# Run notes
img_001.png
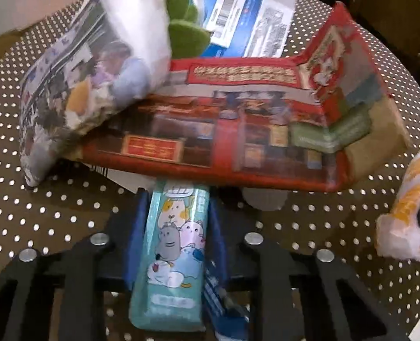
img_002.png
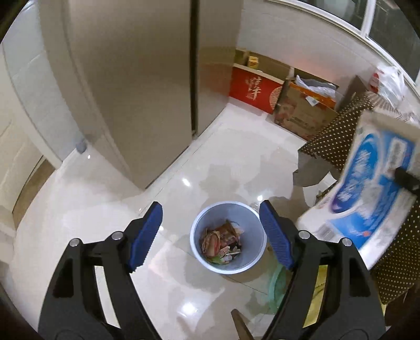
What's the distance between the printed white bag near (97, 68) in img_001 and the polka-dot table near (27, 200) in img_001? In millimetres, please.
100 mm
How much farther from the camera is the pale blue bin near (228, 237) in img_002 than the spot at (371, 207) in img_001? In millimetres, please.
481 mm
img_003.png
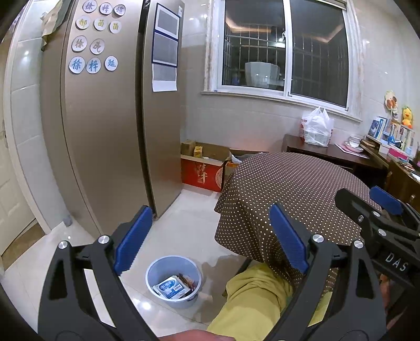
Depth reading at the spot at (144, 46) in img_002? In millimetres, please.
356 mm
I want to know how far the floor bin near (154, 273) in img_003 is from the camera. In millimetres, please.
607 mm
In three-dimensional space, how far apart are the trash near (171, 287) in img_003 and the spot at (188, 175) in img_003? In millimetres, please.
1140 mm
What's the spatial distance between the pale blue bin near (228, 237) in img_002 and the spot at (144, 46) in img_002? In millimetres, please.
761 mm
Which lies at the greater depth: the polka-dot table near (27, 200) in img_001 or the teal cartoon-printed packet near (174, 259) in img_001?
the polka-dot table
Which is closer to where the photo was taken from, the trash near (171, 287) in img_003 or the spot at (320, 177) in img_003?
the spot at (320, 177) in img_003
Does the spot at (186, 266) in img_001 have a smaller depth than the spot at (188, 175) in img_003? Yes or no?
yes
